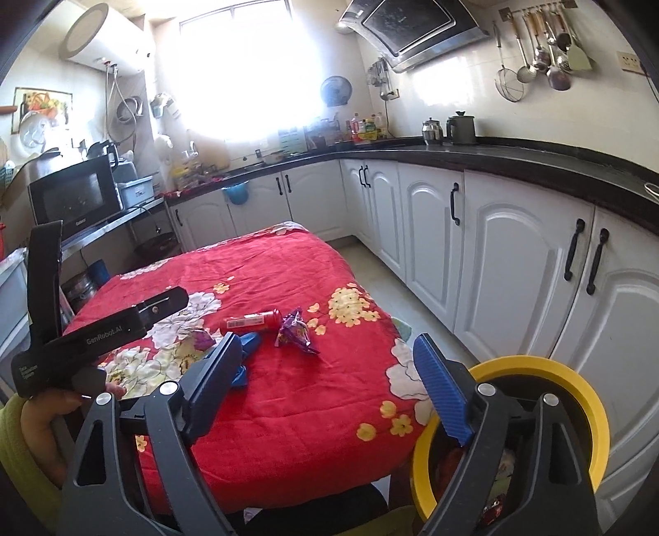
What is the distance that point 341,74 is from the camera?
1806mm

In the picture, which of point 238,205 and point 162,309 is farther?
point 238,205

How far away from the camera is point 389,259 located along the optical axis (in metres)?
1.34

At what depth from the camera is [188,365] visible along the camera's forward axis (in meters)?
0.30

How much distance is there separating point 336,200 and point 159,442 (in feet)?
5.95

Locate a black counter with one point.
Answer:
(535,161)

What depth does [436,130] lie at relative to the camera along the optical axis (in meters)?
1.02

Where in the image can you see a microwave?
[74,198]

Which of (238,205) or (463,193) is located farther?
(238,205)

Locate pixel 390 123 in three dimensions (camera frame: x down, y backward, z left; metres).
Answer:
(-1.216, -1.790, -0.519)

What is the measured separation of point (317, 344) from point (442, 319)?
2.553ft

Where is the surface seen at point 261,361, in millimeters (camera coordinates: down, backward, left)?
(115, -298, 84)

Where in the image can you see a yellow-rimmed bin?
(576,383)

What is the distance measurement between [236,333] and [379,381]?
0.21m

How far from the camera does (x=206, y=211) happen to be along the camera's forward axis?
5.195 ft

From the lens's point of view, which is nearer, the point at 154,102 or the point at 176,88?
the point at 154,102

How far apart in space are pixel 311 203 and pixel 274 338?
4.983 feet

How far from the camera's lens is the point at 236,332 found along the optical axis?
0.33 metres

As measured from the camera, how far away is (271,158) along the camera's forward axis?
189.6cm

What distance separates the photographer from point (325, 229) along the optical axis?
1847 millimetres
